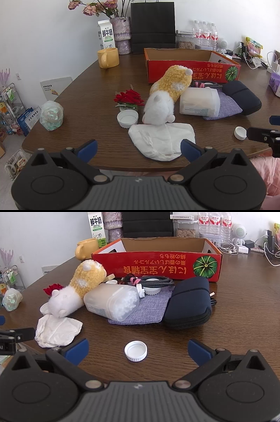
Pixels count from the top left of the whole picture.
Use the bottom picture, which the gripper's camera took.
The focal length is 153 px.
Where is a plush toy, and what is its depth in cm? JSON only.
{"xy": [77, 291], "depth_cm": 27.5}
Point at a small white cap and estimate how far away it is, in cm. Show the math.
Location: (135, 351)
Endpoints: (124, 351), (147, 351)
Size in the image = 147 - 124 = 23 px
Real size ≈ 3.0 cm
Depth = focal length · real size / size in the image = 153 · 3.0 / 23 = 20.0 cm
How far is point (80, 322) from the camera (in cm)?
25.1
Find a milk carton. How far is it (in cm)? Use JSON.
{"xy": [96, 226], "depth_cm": 71.3}
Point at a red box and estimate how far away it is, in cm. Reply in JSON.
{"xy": [157, 265], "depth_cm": 34.8}
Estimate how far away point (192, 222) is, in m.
0.59
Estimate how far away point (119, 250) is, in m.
0.53
